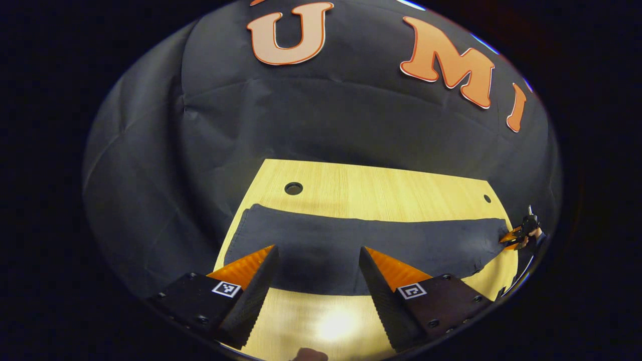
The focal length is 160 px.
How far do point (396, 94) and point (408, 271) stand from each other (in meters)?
0.317

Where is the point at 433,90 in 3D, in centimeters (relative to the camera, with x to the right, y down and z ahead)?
(22.5, -21.1, 20.8)

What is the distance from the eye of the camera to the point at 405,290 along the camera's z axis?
5.9 cm

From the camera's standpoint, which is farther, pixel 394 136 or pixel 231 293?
pixel 394 136

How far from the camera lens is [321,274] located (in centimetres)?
22.1

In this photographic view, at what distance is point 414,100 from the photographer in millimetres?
237

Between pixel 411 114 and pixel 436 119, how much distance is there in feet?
0.221

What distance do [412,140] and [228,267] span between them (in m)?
0.396

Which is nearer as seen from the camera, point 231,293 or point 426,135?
point 231,293

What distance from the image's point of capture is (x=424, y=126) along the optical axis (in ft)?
0.909

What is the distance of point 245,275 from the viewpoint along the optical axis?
0.082 meters

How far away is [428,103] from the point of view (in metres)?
0.233

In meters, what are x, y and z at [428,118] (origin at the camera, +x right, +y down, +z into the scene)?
(0.230, -0.157, 0.258)

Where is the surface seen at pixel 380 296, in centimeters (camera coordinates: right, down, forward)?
(3.8, 8.2, 7.2)

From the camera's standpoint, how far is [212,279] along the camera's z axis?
62 millimetres

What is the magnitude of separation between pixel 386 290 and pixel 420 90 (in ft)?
1.153

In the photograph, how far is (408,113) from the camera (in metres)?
0.263

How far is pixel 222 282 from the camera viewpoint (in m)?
0.063

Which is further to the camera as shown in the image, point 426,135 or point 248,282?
point 426,135

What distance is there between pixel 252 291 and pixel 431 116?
407mm

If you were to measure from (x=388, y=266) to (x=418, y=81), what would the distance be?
0.340 m
